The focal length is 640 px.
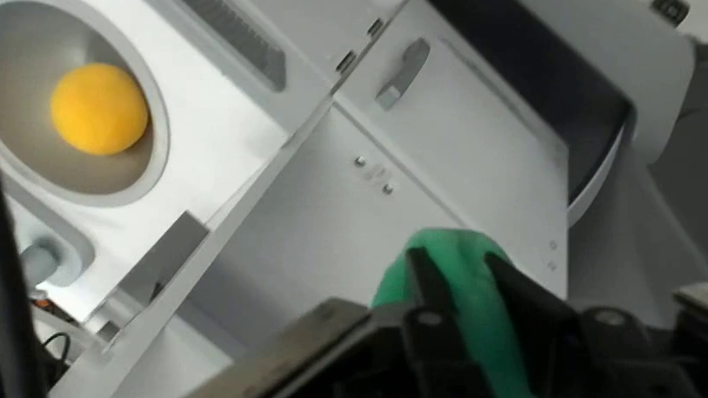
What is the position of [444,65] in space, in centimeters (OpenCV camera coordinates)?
(8.7, -12.8, 62.2)

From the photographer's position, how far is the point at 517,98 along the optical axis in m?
0.716

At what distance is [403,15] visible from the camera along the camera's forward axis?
630mm

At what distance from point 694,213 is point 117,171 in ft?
2.887

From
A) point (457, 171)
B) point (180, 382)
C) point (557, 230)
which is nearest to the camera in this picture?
point (180, 382)

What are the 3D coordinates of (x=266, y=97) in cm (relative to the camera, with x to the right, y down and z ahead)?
(-5.4, -6.3, 40.1)

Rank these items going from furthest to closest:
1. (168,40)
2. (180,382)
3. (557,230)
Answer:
1. (557,230)
2. (168,40)
3. (180,382)

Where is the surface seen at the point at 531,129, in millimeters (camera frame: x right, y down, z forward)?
(188, -73, 680)

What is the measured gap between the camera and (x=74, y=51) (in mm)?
454

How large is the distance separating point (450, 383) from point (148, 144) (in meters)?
0.401

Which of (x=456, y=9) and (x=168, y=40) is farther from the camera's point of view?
(x=456, y=9)

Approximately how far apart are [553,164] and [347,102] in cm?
29.3

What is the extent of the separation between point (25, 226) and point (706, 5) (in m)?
1.138

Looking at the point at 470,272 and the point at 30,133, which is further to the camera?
the point at 30,133

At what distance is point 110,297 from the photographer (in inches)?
12.47

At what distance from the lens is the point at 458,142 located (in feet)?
1.787

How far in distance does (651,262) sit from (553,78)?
0.944 ft

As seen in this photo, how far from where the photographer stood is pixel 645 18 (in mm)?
528

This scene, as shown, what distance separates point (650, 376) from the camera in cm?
9.9

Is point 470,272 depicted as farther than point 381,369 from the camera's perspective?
Yes

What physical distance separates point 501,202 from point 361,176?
148mm

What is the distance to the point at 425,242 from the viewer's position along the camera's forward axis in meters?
0.169

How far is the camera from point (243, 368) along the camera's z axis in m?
0.108
